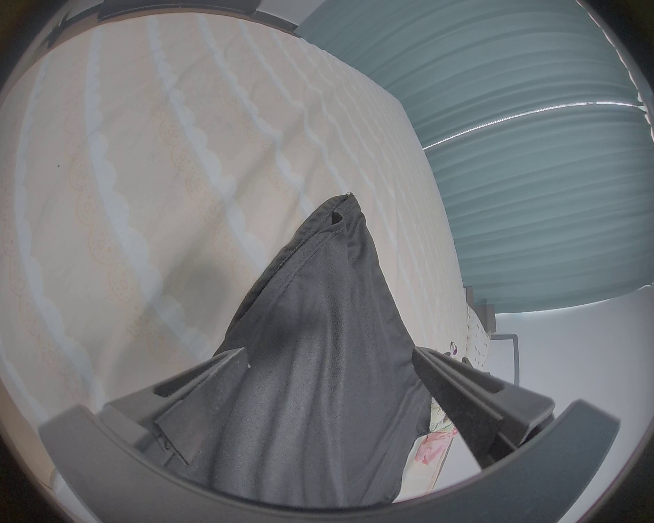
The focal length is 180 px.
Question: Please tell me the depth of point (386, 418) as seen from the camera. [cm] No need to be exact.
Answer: 24 cm

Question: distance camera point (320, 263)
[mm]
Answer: 173 mm

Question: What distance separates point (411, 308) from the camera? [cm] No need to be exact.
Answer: 34 cm

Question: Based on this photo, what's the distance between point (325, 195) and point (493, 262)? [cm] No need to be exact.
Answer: 177 cm

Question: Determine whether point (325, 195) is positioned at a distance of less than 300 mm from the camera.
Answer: yes

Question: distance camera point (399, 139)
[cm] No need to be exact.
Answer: 53 cm

